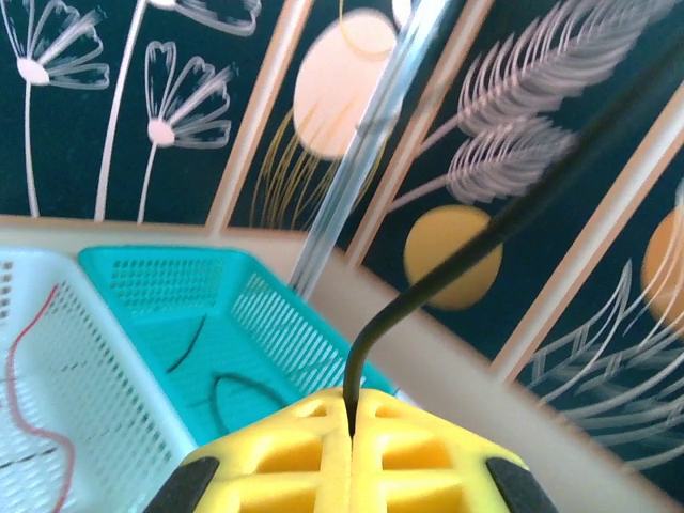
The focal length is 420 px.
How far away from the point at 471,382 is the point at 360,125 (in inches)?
20.00

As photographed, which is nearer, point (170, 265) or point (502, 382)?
point (170, 265)

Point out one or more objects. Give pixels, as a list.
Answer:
- thin black cable [428, 283]

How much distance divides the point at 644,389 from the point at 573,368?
0.088 metres

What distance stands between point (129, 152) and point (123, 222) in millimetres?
103

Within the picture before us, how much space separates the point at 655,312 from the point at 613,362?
8.8 cm

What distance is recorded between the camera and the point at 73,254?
0.552 metres

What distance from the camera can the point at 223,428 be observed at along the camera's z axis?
486 mm

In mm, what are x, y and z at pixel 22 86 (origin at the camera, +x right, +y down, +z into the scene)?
(-322, -175, 425)

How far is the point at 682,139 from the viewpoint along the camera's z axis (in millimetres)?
542

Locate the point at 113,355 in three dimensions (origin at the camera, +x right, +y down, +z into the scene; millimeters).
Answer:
(-208, 89, 386)

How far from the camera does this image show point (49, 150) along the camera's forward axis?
472 mm

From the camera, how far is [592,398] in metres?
0.608

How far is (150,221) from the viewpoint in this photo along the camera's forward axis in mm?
610

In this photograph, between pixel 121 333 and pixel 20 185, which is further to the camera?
pixel 20 185

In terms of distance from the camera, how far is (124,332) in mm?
400

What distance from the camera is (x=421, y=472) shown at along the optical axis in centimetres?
6.1

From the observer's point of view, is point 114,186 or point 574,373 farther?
point 574,373
